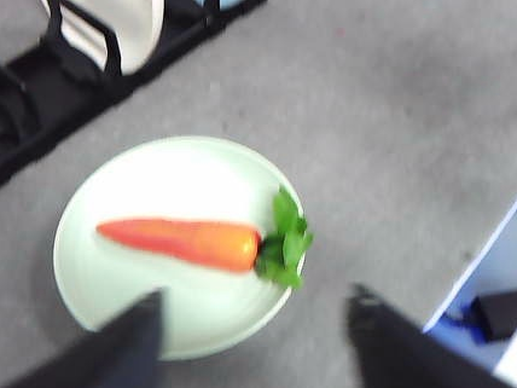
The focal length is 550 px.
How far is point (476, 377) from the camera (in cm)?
8.7
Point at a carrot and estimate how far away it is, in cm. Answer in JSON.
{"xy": [220, 245], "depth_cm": 44.7}
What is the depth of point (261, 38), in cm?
62.3
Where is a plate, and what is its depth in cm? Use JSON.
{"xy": [189, 177], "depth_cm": 50.0}
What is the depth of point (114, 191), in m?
0.484
